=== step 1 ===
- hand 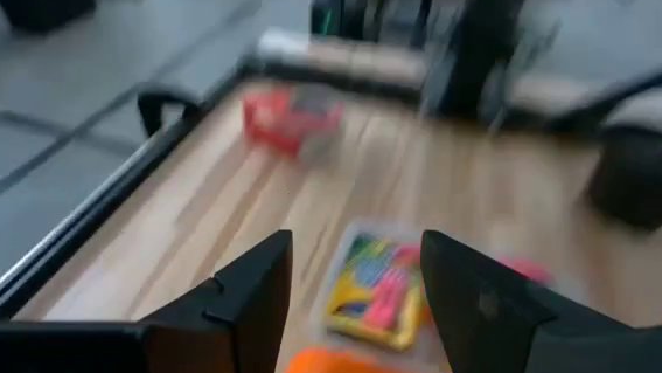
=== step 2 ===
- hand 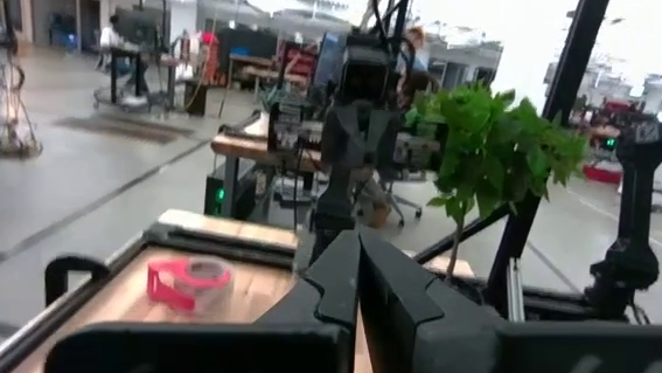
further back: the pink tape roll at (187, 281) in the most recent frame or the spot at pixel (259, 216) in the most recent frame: spot at pixel (259, 216) in the most recent frame
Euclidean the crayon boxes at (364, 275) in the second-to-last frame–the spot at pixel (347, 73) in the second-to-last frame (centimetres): 39.8
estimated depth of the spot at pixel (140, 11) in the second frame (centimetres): 530.4
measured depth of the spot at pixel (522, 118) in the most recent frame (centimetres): 47.2
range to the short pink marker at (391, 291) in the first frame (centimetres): 36.6
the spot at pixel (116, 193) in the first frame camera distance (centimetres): 43.0
